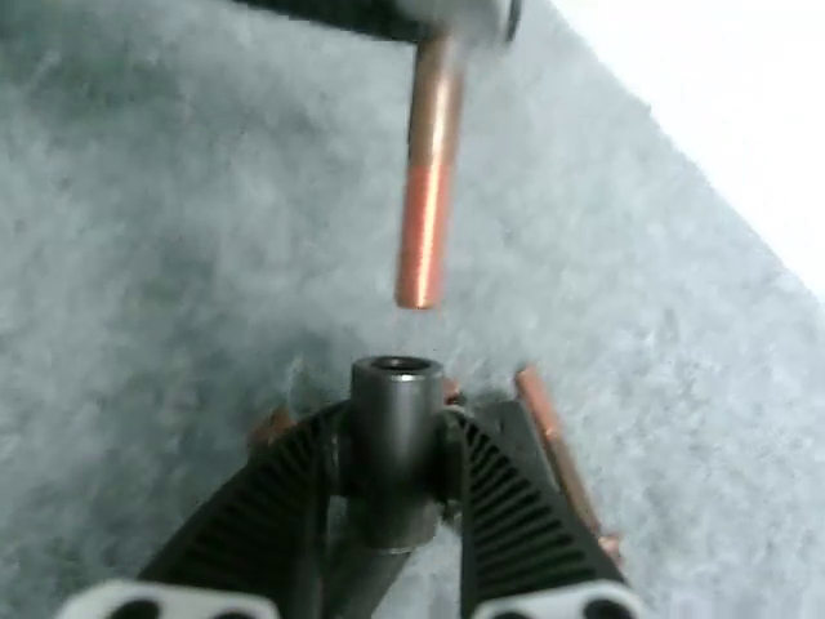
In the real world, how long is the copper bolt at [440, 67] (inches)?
about 2in
